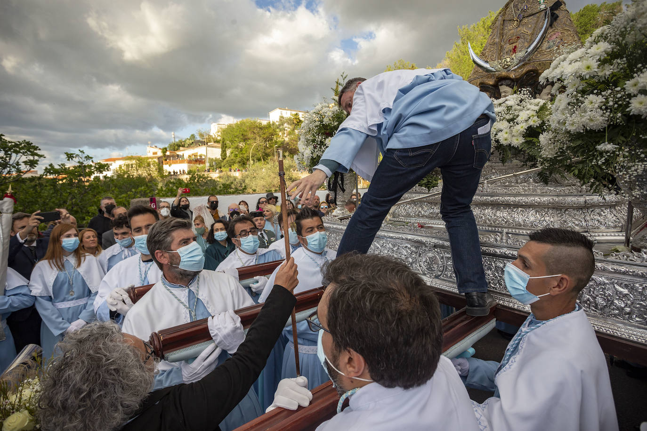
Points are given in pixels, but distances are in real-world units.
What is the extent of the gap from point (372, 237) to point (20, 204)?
308 inches

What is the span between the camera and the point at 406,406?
100cm

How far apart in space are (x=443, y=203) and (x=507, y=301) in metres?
0.88

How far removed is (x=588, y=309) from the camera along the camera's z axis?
2096 millimetres

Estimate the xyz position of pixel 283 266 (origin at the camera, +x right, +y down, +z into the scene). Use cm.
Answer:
(-25, 32, 202)

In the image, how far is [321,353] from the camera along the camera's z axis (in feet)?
4.42

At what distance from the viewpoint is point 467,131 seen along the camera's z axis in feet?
6.91

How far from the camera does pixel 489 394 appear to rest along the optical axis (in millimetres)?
3104

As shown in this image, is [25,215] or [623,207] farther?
[25,215]

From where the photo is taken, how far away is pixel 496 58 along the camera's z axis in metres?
6.87

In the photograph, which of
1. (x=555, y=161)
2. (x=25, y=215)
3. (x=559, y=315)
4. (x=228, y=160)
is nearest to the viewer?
(x=559, y=315)

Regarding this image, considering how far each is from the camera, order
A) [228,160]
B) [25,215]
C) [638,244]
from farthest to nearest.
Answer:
[228,160], [25,215], [638,244]

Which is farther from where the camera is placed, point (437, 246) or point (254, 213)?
point (254, 213)

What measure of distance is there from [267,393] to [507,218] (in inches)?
142

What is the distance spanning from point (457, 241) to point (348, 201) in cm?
451

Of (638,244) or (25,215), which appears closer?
(638,244)

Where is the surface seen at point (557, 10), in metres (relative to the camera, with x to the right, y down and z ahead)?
(4.58, -4.03, 6.25)

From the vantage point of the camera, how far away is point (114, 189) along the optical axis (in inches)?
421

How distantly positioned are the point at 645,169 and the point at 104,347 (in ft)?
10.3

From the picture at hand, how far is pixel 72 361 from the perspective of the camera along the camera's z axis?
122cm

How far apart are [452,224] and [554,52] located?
5.67 meters

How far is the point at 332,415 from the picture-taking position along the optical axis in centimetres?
139

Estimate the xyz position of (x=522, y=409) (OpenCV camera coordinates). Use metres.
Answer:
(0.88, 0.86, 1.41)
